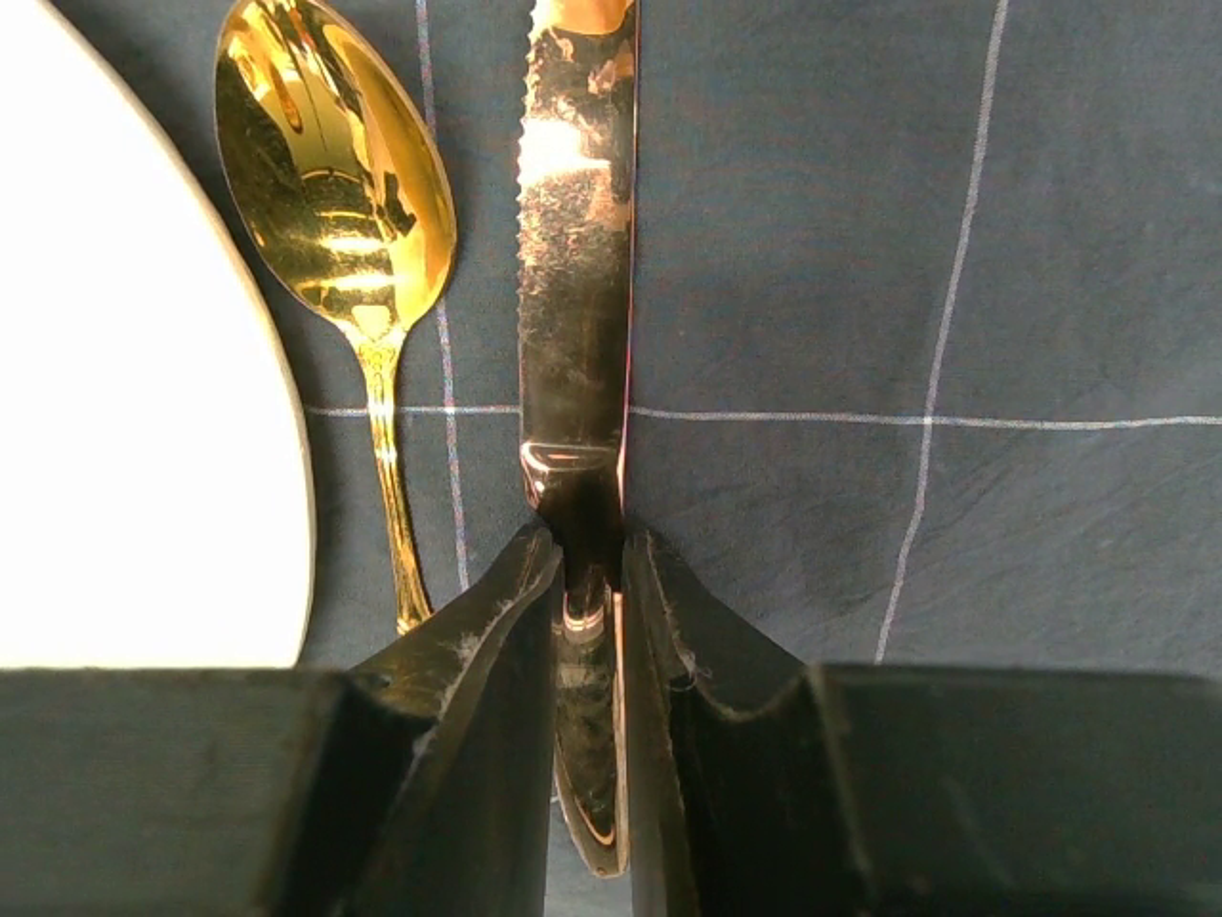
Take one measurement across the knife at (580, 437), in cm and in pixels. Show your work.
Actual size ≈ 1.9 cm
Endpoints: (522, 437), (624, 438)
Size in pixels = √((624 − 522)² + (438 − 437)²) = 102 px
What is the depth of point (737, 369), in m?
0.133
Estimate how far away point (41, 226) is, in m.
0.121
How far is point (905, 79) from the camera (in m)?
0.114
